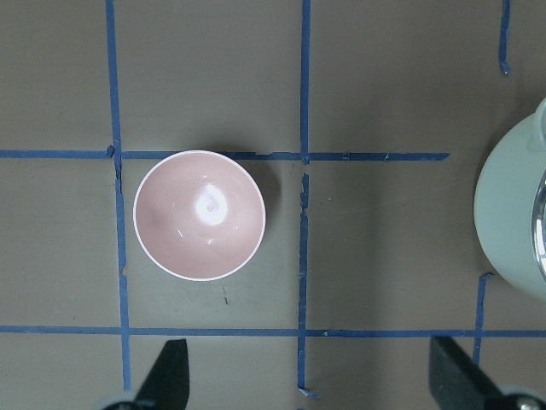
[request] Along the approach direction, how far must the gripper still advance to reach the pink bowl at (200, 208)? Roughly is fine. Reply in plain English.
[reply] Depth-wise, along the approach, the pink bowl at (200, 208) lies in front of the fingers by 35 centimetres.
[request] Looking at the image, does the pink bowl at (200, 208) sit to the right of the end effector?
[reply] No.
